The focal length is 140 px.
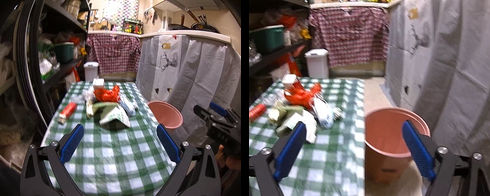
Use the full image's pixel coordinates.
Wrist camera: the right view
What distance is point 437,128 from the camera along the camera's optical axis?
50.1 cm

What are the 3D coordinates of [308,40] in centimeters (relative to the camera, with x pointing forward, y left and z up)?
(119.1, 60.1, 56.7)

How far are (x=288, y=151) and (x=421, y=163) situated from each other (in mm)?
90

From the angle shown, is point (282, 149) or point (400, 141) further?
point (400, 141)

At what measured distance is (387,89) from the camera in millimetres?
1329

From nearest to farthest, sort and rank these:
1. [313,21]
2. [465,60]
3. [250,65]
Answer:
1. [465,60]
2. [250,65]
3. [313,21]

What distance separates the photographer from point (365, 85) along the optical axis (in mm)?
1409

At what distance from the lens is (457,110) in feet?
1.263

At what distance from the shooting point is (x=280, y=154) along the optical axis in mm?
70

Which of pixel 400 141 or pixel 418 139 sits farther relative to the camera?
pixel 400 141

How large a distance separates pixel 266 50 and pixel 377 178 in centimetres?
87.3

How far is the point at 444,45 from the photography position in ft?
1.361

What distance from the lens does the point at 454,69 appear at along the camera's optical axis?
0.409 metres

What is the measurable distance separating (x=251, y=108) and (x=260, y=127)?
154mm

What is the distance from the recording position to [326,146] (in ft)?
1.090

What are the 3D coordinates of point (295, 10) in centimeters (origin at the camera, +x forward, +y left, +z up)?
(106.9, 75.0, 91.3)

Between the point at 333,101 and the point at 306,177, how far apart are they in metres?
0.329
